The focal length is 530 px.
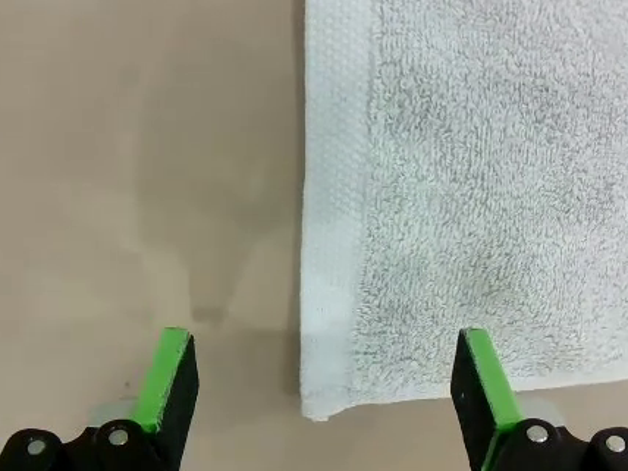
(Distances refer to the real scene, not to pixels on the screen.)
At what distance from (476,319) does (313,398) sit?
6.1 centimetres

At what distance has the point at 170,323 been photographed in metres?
0.162

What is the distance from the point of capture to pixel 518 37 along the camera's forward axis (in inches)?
5.36

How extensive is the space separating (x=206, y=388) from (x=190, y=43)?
11.0cm

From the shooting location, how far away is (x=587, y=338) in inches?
7.04

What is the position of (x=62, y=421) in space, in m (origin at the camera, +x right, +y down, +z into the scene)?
(-0.094, 0.071, 0.175)

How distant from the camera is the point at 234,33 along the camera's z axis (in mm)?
130

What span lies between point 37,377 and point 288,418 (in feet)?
0.299

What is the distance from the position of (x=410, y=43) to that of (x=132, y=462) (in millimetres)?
120

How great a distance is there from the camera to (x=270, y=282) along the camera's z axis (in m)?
0.159

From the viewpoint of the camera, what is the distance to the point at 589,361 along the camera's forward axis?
18.4 cm

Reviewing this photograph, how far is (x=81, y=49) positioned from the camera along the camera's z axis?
0.128 meters

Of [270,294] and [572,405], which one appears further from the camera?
[572,405]

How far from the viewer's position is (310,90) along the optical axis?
138 millimetres

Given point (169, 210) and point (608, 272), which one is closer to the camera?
point (169, 210)

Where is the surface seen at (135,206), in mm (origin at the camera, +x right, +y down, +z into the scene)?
(-51, -8, 146)

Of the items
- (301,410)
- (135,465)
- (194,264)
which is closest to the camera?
(135,465)

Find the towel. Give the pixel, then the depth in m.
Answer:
(540,100), 0.143 m
